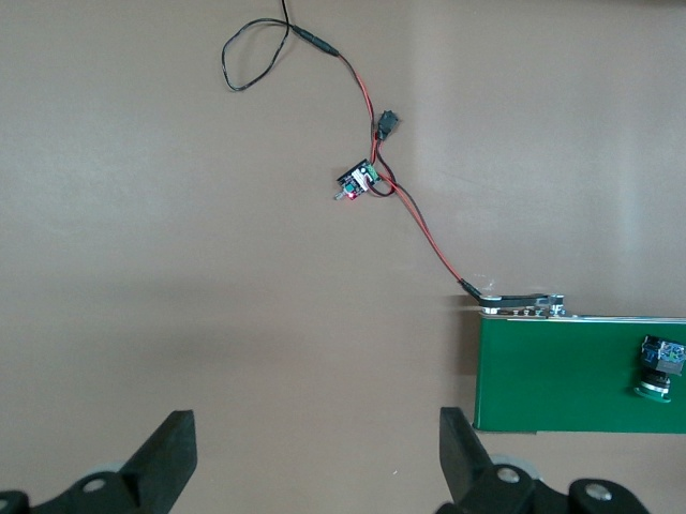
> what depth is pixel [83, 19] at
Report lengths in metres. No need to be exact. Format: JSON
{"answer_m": 0.55}
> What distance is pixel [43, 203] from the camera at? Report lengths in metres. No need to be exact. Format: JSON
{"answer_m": 0.57}
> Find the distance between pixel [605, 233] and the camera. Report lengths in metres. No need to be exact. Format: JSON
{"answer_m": 0.59}
